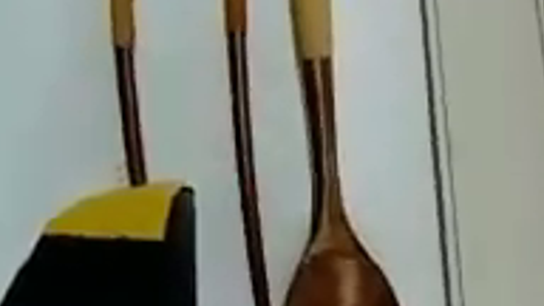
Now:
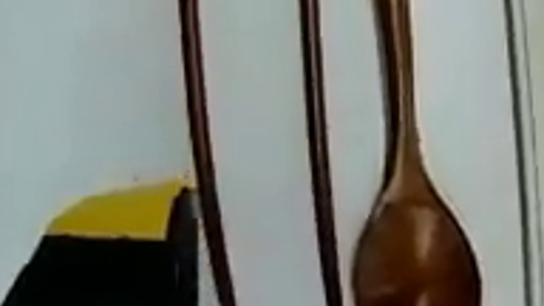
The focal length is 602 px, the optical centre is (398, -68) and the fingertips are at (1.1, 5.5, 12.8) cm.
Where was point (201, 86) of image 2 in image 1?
[138, 142]
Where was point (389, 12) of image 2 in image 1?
[313, 75]
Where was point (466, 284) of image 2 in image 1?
out of view
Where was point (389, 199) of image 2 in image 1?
[316, 251]
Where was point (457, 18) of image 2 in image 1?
[379, 79]
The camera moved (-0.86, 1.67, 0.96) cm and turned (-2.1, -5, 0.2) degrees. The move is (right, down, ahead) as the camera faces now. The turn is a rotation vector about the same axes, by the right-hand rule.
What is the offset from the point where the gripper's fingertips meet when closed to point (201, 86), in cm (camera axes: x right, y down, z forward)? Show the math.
Match in image 1: (138, 142)
Lens distortion: too large to triangulate
Depth by eye ≈ 18.8 cm
Right of the camera ≈ -6.6 cm
Down from the camera ≈ 5.1 cm
Offset = (right, down, depth) − fingertips = (-6.6, 5.1, 18.8) − (1.1, 5.5, 12.8) = (-7.7, -0.4, 6.0) cm
Between the fingers? no
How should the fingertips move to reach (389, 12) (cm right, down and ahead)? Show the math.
Match in image 1: (313, 75)
Lens distortion: too large to triangulate
Depth by eye ≈ 20.6 cm
Right of the camera = (x − centre x) × depth ÷ focal length = (389 − 398) × 20.6 ÷ 602 = -0.3 cm
Down from the camera = (y − centre y) × depth ÷ focal length = (12 − (-68)) × 20.6 ÷ 602 = 2.7 cm
Offset = (right, down, depth) − fingertips = (-0.3, 2.7, 20.6) − (1.1, 5.5, 12.8) = (-1.4, -2.8, 7.8) cm
Between the fingers? no
